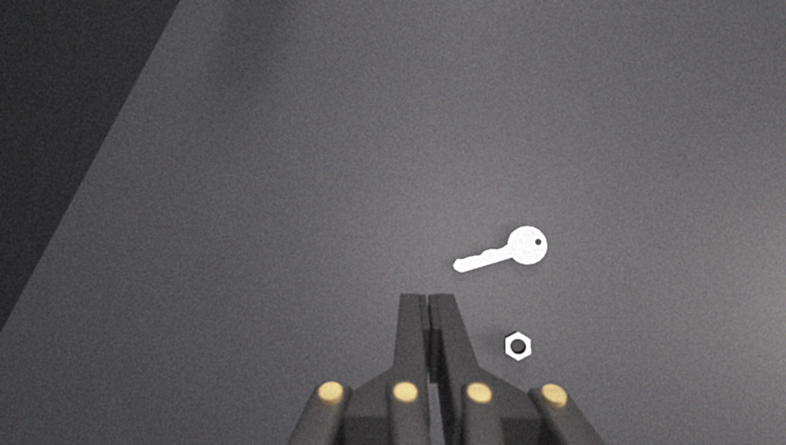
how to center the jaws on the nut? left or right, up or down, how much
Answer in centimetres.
Depth aside, aligning with the nut needs a move of 5.8 cm right and 7.8 cm down.

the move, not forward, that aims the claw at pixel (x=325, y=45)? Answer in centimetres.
Aligning the claw with pixel (x=325, y=45) in the gripper frame takes 5.4 cm left and 7.7 cm up.

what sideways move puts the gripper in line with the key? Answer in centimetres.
With respect to the gripper tips, the lateral displacement of the key is 5.8 cm right.

